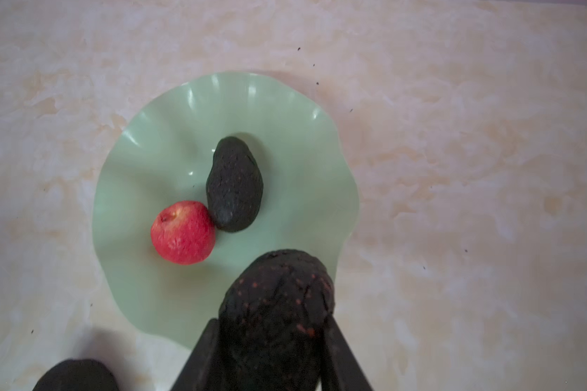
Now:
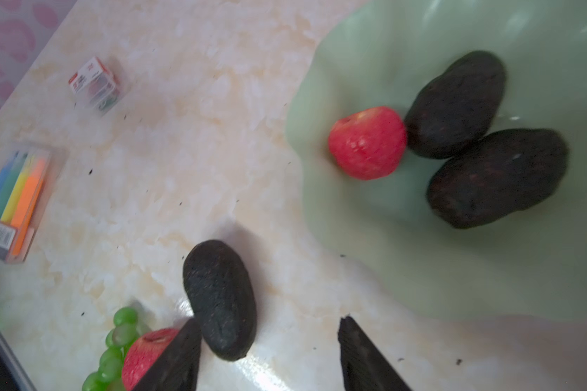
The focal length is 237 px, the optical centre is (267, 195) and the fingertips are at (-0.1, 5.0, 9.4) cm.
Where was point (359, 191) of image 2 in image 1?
[192, 270]
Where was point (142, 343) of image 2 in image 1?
out of view
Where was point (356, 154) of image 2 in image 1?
[176, 251]
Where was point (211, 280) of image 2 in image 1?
out of view
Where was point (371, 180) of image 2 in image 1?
[197, 262]
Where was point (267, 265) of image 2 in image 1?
[132, 356]
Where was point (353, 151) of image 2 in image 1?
[173, 250]
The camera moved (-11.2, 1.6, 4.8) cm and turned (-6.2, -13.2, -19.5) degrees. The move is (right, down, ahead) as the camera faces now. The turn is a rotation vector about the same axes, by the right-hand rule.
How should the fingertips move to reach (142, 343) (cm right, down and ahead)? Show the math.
In image 1: out of view, so can't triangulate
Depth by eye: about 19.1 cm
Right of the camera: about -10.1 cm
Down from the camera: about 11.2 cm
From the fingertips = (right, down, depth) - fingertips = (-10.1, 11.2, 19.1) - (-0.1, 5.0, 9.4) = (-10.0, 6.2, 9.7) cm
Between the fingers? no
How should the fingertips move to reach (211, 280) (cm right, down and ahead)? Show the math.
In image 1: out of view, so can't triangulate
Depth by eye: about 18.3 cm
Right of the camera: about -4.3 cm
Down from the camera: about 6.2 cm
From the fingertips = (right, down, depth) - fingertips = (-4.3, 6.2, 18.3) - (-0.1, 5.0, 9.4) = (-4.2, 1.2, 8.9) cm
Between the fingers? no
